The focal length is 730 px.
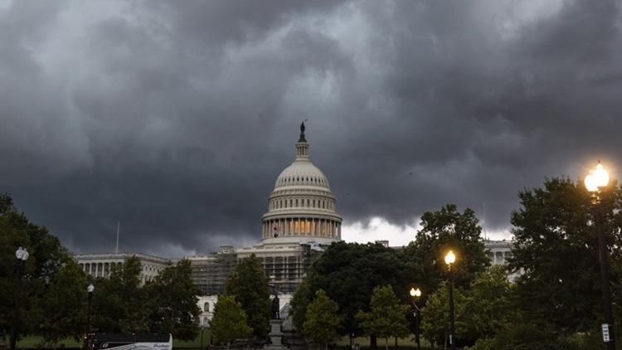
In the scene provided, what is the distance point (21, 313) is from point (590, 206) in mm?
40783

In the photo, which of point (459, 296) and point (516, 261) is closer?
point (516, 261)

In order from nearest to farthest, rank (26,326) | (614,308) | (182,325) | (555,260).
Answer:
(614,308) → (555,260) → (26,326) → (182,325)

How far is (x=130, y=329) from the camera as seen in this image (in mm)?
64688

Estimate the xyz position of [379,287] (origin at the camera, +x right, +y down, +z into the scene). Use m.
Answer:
(6.90, 11.33, 73.38)

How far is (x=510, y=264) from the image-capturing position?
50.0 meters

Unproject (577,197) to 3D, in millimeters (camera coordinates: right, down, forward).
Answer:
(16592, 1419, 45281)

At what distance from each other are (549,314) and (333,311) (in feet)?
105

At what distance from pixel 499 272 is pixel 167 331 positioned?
103 feet

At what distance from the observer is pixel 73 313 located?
199 ft

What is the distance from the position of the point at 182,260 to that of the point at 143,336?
107 feet

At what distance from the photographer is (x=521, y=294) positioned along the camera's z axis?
4744 cm

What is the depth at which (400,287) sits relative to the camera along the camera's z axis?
260ft

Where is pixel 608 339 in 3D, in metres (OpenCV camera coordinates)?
(6.97, 3.86, 17.05)

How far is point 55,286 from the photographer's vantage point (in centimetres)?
6150

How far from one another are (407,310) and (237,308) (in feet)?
58.3

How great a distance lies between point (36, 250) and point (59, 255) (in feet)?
10.5

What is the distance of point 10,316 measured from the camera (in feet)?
183

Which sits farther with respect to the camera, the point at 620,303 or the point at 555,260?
the point at 555,260

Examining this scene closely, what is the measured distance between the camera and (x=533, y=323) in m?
43.2

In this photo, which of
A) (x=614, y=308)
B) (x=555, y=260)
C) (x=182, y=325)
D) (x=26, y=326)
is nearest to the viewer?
(x=614, y=308)

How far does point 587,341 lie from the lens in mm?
36281
